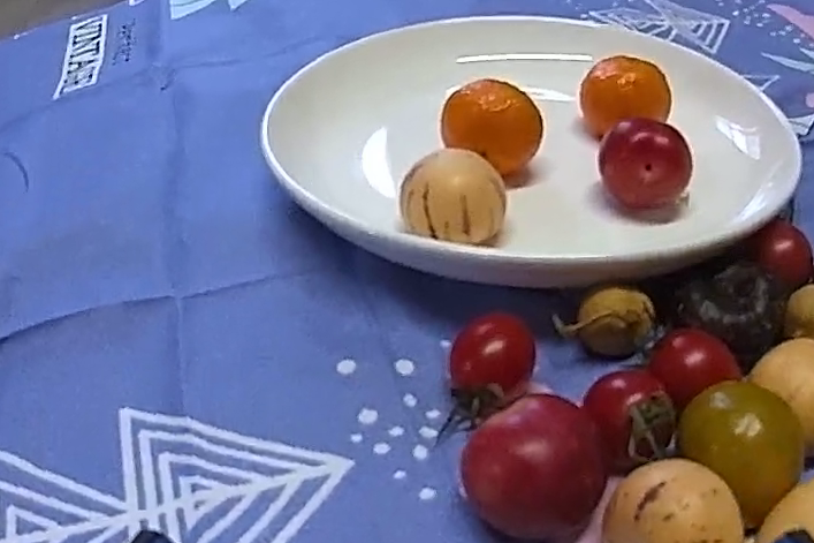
I need the orange-yellow fruit at column 619, row 85 at the white plate at column 357, row 117. Do I move it left or right in the picture?
=> Left
Is the large red fruit at column 530, row 470 supposed to come closer to the camera or go farther from the camera to get to the orange-yellow fruit at column 619, row 85?
=> Farther
With respect to the large red fruit at column 530, row 470, what is the relative position of the white plate at column 357, row 117 along the camera's left/right, up/down and forward/back axes?
=> 7.5 centimetres left, 14.9 centimetres up and 18.0 centimetres forward
Check this for me: is the large red fruit at column 530, row 470 narrower than 7 centimetres? True or false?
=> True
With respect to the picture, does the large red fruit at column 530, row 470 head down or up to reach the orange-yellow fruit at column 619, row 85?
=> Up
